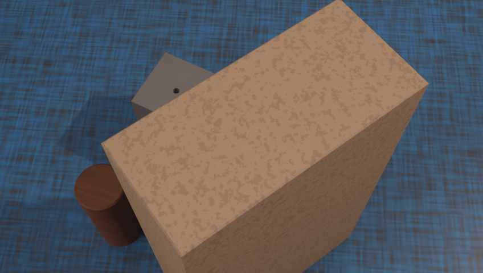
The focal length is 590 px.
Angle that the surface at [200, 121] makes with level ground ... 0 degrees
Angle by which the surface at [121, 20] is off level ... 0 degrees
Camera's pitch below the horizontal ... 63 degrees
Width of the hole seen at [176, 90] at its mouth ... 0.5 centimetres
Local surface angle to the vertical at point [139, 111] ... 0 degrees
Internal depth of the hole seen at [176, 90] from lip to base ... 0.4 centimetres
